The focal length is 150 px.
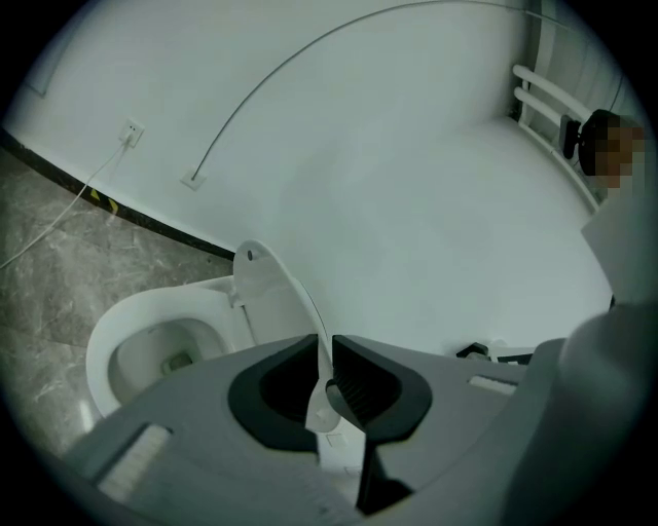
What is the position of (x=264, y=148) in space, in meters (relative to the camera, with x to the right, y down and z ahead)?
(-0.295, -0.503, 0.573)

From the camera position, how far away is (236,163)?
57.6cm

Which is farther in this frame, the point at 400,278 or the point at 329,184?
the point at 329,184

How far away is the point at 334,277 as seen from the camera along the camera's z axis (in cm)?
80.9

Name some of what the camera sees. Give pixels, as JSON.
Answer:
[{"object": "socket", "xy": [126, 130]}, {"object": "open bowl", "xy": [153, 304]}, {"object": "lid", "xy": [269, 293]}]

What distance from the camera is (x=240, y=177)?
2.083 feet

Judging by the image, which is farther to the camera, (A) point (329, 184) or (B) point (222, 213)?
(A) point (329, 184)

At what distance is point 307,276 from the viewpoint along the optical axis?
87.8 cm

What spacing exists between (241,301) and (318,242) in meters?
0.551

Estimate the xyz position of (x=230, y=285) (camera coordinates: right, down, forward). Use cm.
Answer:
(-32.2, 7.9, 44.6)

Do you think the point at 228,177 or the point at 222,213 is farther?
the point at 222,213

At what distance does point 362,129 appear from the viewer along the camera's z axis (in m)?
0.650

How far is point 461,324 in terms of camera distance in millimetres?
518

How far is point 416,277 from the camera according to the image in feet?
2.114

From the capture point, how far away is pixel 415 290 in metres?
0.634

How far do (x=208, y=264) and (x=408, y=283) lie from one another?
1184 mm

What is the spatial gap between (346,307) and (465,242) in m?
0.644

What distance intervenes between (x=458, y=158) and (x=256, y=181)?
112.8 centimetres
